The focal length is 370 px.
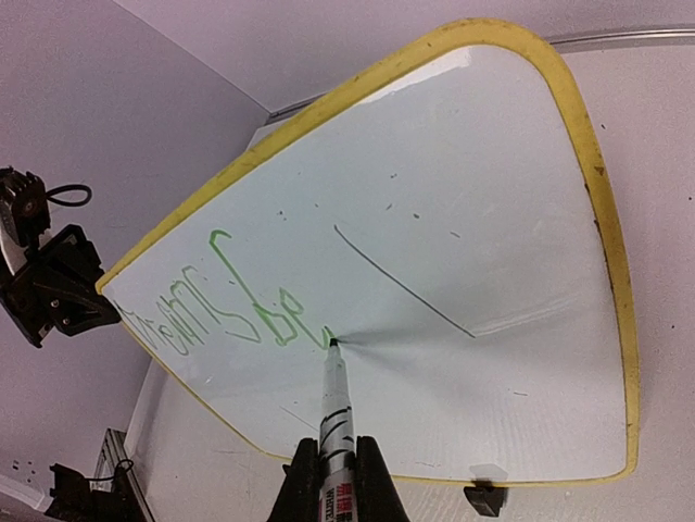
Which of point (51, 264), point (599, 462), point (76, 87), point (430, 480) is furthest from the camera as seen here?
point (76, 87)

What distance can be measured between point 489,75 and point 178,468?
55.9 centimetres

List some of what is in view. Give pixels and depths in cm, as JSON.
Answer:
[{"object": "white marker", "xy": [335, 413], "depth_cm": 10.1}]

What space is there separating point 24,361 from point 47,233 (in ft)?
1.485

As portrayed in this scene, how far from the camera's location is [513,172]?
78 millimetres

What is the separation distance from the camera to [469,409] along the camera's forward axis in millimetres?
144

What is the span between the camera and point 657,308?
0.548ft

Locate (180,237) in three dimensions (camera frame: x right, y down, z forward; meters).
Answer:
(-0.066, -0.010, 0.147)

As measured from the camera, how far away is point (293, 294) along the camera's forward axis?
5.47 inches

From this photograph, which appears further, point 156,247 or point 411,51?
point 156,247

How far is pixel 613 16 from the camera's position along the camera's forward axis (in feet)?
0.807

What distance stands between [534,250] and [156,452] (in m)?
0.616

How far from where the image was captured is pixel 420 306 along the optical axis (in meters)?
0.118

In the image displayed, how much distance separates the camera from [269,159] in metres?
0.104

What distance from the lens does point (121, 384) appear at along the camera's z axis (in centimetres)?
61.8

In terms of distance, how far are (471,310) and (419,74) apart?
0.232 feet

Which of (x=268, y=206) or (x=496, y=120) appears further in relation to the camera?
(x=268, y=206)

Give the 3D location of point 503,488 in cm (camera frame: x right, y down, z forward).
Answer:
(9.9, 13.6, 18.3)
